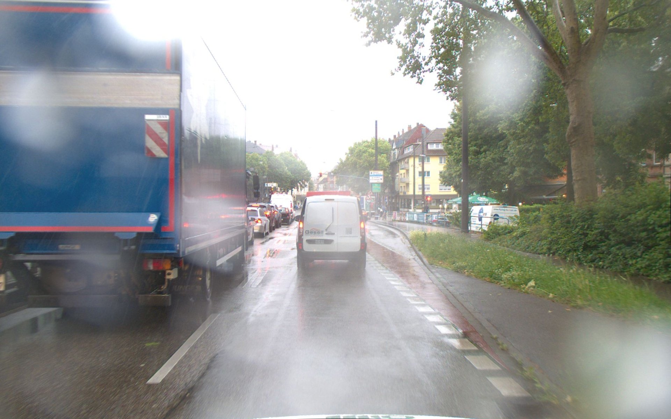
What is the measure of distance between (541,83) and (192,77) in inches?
708

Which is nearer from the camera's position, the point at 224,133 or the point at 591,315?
the point at 224,133

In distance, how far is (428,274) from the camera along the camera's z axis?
13.5 meters

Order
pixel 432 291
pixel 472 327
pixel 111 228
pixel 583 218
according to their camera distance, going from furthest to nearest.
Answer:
1. pixel 583 218
2. pixel 432 291
3. pixel 472 327
4. pixel 111 228

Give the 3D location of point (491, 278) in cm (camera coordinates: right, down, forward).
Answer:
(310, 143, 1168)

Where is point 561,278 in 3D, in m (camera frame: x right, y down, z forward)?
(3.85, 1.20, 9.83)

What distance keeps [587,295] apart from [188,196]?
6.08m

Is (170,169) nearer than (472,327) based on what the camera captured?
Yes

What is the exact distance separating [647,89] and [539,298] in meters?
20.5

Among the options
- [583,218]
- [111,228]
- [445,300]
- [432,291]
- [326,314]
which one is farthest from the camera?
[583,218]

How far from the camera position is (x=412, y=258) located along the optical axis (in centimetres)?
1698

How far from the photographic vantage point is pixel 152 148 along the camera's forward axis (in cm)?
652

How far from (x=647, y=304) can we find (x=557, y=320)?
1218mm

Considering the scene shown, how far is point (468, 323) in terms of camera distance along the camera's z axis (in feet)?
24.4

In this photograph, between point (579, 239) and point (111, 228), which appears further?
point (579, 239)

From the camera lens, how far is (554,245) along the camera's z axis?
52.9 ft

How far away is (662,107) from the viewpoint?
2423cm

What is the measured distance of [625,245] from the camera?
1281 cm

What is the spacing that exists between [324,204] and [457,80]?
1262cm

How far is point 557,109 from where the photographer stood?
20.7 meters

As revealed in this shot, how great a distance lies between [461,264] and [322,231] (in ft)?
11.1

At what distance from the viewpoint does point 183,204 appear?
6634 mm

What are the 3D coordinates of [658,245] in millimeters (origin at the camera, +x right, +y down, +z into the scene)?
(6504, 783, 11568)
